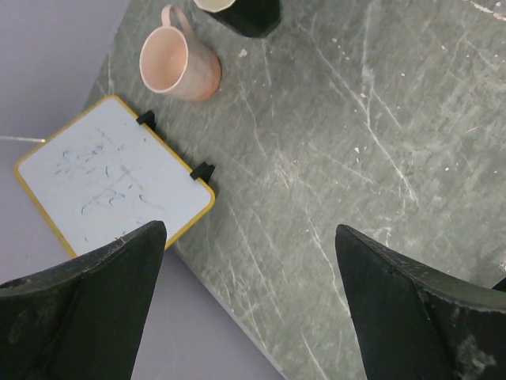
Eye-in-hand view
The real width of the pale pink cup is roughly 0.095 m.
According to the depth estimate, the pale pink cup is 0.469 m from the camera.
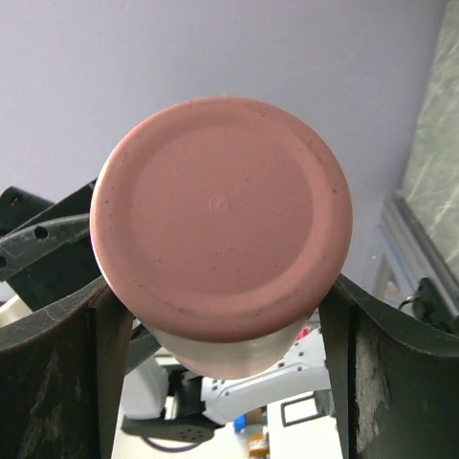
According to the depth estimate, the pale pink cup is 0.096 m from the camera.
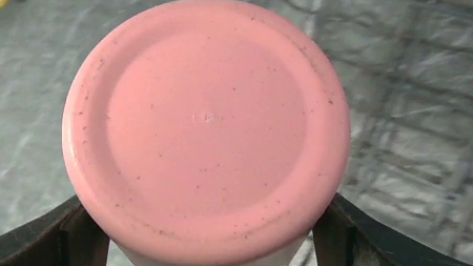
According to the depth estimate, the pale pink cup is 0.096 m from the camera.
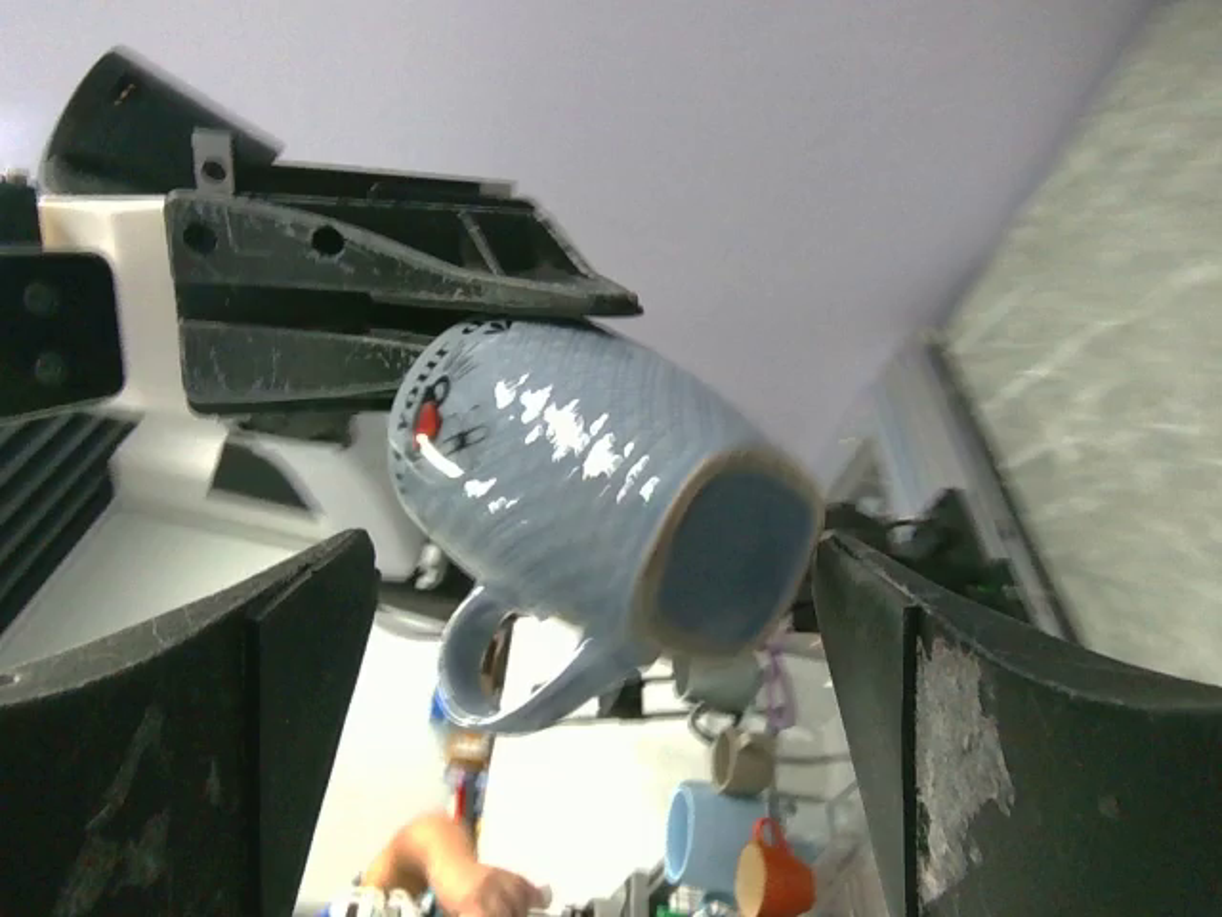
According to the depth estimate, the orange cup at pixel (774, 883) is 0.631 m from the camera.
